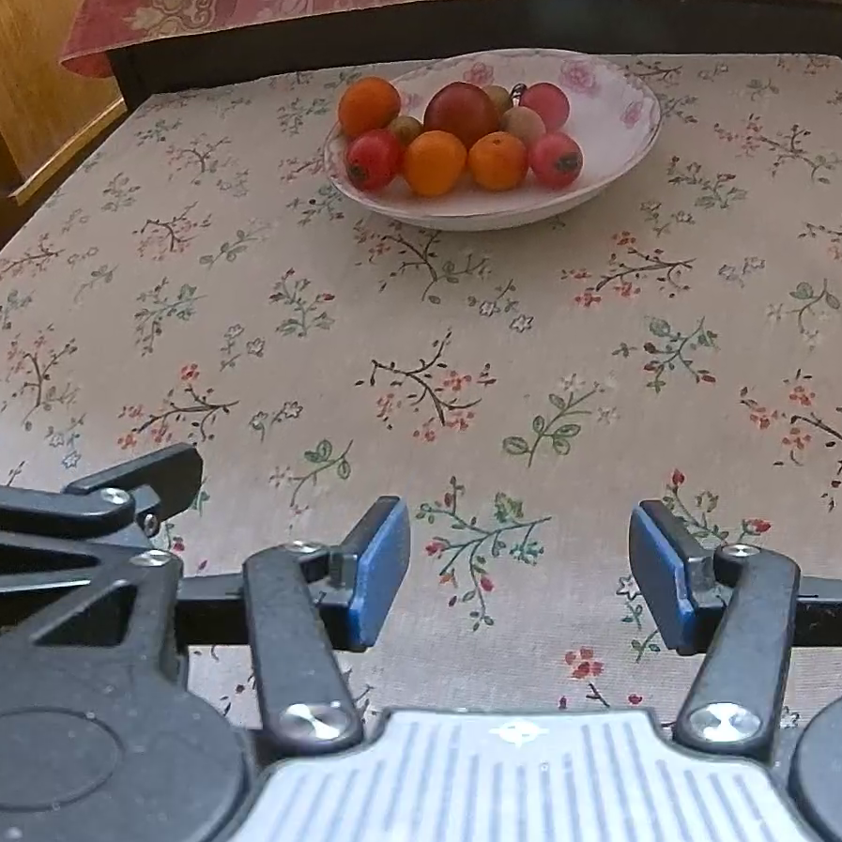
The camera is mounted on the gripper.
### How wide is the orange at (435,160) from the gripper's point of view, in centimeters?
3.4cm

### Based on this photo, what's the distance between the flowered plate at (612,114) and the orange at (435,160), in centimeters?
11.1cm

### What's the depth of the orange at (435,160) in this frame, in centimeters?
34.5cm

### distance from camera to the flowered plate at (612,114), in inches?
15.1in

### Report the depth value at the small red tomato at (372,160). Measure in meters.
0.339m

